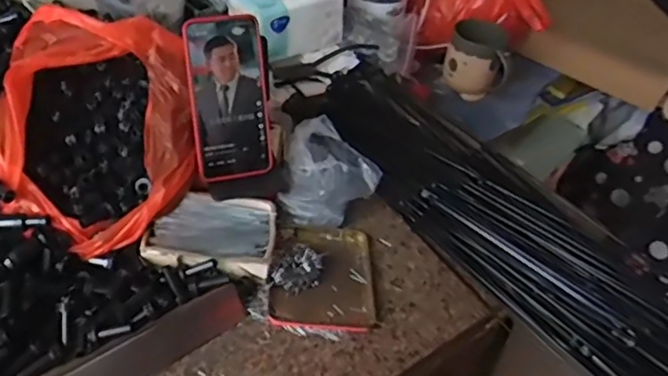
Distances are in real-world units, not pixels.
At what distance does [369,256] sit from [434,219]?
8.1 cm

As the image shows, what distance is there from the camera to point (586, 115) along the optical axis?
4.345ft

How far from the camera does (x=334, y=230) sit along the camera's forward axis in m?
0.66

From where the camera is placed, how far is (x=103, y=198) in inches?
22.74

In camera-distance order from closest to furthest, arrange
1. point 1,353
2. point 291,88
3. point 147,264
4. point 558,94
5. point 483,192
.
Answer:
point 1,353
point 147,264
point 483,192
point 291,88
point 558,94

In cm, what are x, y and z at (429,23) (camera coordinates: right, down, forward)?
(15.4, -27.1, 99.3)

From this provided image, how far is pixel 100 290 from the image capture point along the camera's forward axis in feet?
1.77

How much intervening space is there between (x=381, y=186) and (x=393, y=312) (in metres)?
0.16

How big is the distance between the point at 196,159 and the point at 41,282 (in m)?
0.19

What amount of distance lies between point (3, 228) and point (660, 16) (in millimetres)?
1112

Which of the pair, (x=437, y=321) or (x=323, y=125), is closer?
(x=437, y=321)

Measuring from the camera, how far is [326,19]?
0.84 meters

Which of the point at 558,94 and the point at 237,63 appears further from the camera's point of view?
the point at 558,94

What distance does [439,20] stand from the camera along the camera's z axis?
0.98m

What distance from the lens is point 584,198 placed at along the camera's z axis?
55.65 inches

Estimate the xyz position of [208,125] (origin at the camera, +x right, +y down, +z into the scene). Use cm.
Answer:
(-12.8, -6.4, 59.8)

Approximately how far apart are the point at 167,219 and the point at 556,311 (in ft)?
1.25

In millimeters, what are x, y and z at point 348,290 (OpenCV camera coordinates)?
(11, 100, 612)

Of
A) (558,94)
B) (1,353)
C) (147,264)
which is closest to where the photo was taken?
(1,353)

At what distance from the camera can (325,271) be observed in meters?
0.63

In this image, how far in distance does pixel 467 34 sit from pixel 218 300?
1.968ft

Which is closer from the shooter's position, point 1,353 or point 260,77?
point 1,353

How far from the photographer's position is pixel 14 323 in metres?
0.49
